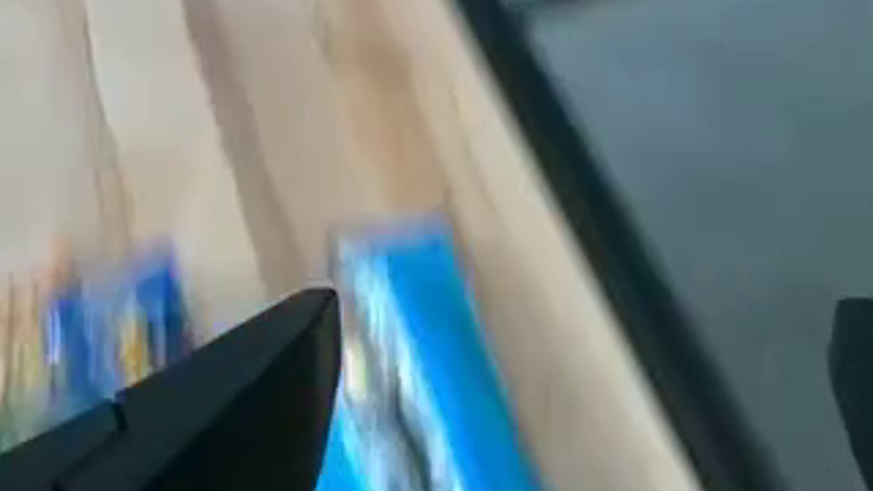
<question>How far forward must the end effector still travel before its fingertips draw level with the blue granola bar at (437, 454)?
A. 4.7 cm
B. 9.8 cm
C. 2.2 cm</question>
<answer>B</answer>
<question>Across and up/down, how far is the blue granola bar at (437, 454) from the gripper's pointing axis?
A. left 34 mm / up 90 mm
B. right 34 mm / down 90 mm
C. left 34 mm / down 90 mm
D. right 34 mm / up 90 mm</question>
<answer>C</answer>
